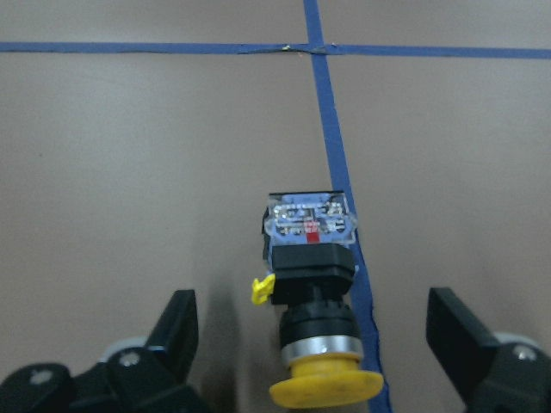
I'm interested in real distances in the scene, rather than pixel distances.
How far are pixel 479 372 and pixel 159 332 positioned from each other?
90 millimetres

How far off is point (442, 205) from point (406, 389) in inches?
3.73

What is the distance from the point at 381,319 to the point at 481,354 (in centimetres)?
7.1

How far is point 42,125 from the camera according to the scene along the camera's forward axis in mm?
215

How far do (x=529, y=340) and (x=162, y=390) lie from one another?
0.156 m

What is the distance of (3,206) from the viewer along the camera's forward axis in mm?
188

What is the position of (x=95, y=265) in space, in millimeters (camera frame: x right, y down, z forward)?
(-83, 27, 178)

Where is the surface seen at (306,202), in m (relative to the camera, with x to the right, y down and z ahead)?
(0.010, -0.001, 0.169)

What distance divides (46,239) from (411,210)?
176 millimetres

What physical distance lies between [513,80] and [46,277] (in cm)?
29.6

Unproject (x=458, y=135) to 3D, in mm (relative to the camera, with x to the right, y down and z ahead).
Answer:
(104, -41, 238)

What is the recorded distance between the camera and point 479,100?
255 mm

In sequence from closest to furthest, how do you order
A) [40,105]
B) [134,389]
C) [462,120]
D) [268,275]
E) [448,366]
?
1. [134,389]
2. [448,366]
3. [268,275]
4. [40,105]
5. [462,120]

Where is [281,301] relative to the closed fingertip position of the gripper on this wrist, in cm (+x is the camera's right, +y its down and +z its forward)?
(-1.2, 0.0, 0.3)

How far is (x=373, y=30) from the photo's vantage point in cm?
28.1

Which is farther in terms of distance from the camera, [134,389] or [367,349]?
[367,349]

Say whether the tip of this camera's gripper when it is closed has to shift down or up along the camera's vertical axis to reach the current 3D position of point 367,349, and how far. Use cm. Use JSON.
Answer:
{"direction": "down", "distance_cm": 2.3}

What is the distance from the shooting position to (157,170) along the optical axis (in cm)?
20.7

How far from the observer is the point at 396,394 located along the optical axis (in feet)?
0.531

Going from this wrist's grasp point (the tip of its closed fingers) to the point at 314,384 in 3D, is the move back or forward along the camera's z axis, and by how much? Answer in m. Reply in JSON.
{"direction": "back", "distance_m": 0.026}

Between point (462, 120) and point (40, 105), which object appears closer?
point (40, 105)

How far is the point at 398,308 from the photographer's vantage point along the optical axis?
0.591 ft

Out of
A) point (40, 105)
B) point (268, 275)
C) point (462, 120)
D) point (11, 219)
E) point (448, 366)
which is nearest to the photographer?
point (448, 366)

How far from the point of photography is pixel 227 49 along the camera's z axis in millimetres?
258

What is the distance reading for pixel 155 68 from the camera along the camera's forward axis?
244mm

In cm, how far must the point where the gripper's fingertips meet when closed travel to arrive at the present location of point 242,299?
3.4
